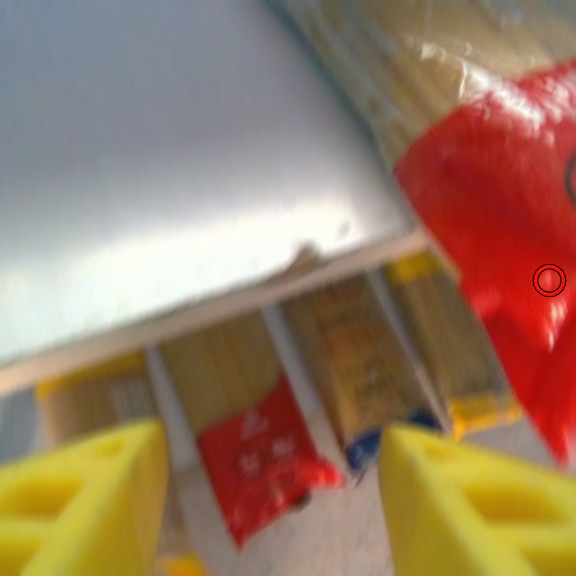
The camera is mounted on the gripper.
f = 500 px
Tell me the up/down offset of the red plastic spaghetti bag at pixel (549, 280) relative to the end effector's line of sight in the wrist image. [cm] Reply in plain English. To bring the jaws onto the red plastic spaghetti bag at pixel (549, 280) vertically in the wrist view, the gripper should travel 2.4 centimetres up.
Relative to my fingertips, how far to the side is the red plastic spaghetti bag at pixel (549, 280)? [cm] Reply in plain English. To be in line with the red plastic spaghetti bag at pixel (549, 280), the fingertips should slide 5.6 centimetres to the right.
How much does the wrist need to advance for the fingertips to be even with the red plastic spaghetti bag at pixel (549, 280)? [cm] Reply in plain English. Measured along the approach axis, the fingertips are short of the red plastic spaghetti bag at pixel (549, 280) by 2.3 centimetres.
